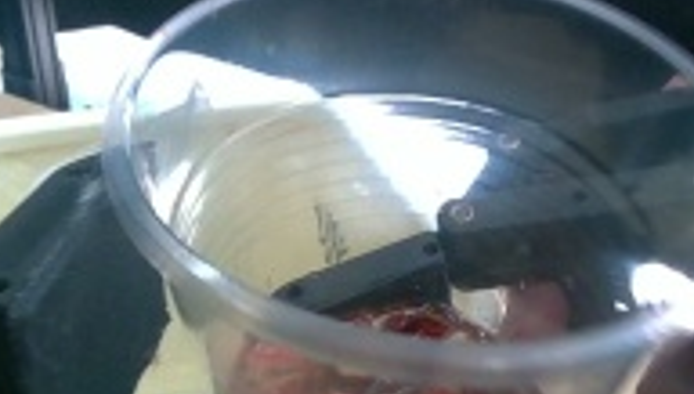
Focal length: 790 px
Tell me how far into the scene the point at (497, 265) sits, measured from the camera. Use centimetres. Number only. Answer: 14.3
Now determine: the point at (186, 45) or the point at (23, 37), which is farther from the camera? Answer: point at (23, 37)
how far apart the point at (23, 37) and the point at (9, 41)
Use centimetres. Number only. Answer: 3.4
